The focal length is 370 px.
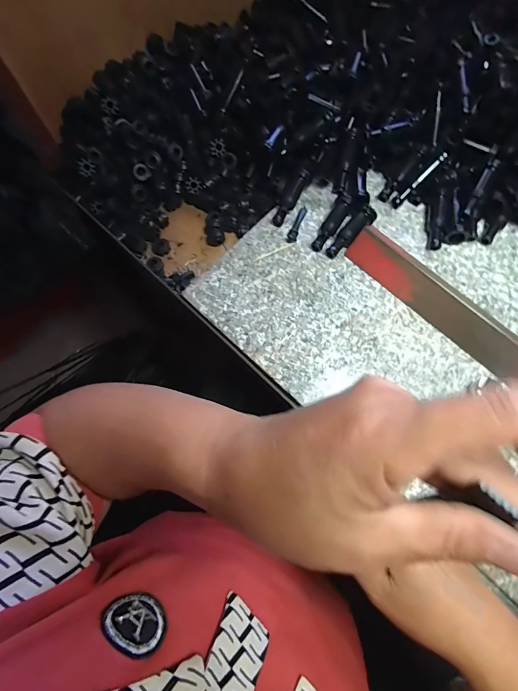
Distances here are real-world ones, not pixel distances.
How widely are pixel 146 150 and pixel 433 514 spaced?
0.453m

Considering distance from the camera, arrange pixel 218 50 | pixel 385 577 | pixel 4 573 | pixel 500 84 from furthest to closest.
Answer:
pixel 218 50 → pixel 500 84 → pixel 385 577 → pixel 4 573

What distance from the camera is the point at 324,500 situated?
0.121 meters

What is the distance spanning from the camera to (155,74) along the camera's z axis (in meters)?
0.441

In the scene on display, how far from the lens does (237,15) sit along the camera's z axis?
20.44 inches

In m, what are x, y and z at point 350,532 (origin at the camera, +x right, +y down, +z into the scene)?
(0.031, 0.063, 0.126)

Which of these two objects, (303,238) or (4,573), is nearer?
(4,573)

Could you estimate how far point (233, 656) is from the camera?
22.8 centimetres

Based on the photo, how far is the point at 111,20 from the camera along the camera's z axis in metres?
0.401

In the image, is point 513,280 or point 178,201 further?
point 178,201

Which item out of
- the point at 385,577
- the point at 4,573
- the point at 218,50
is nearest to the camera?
the point at 4,573

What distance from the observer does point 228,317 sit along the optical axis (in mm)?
387

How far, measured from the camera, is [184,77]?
439mm

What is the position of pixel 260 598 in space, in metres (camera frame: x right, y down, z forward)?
(0.001, 0.196, 0.291)

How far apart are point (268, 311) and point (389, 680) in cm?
44.0

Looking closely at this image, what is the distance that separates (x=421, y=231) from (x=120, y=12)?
1.347 feet

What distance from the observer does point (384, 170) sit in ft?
1.399

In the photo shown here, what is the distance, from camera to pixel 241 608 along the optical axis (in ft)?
0.824

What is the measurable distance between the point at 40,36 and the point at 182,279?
264 millimetres

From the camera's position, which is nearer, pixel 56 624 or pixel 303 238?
pixel 56 624

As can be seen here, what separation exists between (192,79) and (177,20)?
0.106 metres

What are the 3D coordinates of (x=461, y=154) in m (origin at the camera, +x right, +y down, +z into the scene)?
(0.233, -0.221, 0.427)

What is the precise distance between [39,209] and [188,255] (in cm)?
16.3
